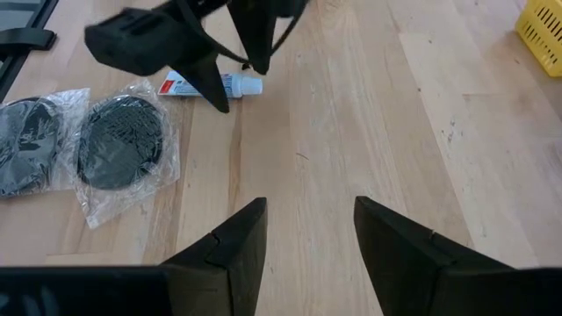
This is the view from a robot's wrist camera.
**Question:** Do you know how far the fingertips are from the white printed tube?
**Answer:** 196 millimetres

